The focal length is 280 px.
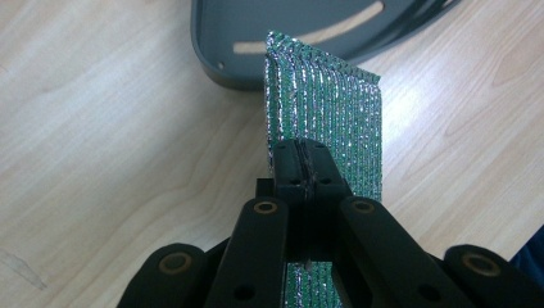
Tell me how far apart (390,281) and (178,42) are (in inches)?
7.60

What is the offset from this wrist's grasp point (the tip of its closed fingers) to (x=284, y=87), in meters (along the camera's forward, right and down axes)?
(0.010, -0.004, -0.037)

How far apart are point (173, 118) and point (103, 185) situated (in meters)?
0.067

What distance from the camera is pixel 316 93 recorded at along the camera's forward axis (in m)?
0.142

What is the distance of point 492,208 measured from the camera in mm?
233

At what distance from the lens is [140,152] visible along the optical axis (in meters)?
0.193

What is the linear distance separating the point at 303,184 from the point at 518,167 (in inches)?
9.79

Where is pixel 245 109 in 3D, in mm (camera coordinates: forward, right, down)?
(201, -19, -32)

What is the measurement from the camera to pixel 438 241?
0.750ft

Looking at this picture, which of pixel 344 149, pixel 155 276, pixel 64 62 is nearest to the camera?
pixel 155 276

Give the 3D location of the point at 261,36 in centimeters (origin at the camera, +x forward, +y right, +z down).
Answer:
(19.7, -0.8, -8.3)

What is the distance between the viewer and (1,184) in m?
0.184

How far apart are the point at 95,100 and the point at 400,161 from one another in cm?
22.7

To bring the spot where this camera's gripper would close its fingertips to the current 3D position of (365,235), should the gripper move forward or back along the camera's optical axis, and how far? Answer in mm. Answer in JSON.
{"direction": "back", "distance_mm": 50}

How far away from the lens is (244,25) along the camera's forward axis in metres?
0.195

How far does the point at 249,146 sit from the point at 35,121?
143mm

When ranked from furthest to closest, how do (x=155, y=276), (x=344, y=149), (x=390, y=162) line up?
(x=390, y=162), (x=344, y=149), (x=155, y=276)

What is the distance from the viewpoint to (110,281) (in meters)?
0.197

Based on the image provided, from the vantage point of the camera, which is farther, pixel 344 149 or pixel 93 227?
pixel 93 227

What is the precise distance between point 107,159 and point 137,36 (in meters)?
0.087

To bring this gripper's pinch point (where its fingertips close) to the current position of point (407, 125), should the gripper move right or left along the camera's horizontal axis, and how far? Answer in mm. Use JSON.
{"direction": "right", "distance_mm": 96}

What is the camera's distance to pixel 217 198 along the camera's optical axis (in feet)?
0.666

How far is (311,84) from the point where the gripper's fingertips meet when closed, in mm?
50

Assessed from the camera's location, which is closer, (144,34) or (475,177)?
(144,34)

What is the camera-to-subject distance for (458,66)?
8.64 inches

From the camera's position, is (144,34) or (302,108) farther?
(144,34)

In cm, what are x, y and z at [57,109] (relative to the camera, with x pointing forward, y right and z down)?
(18.4, -14.4, -3.0)
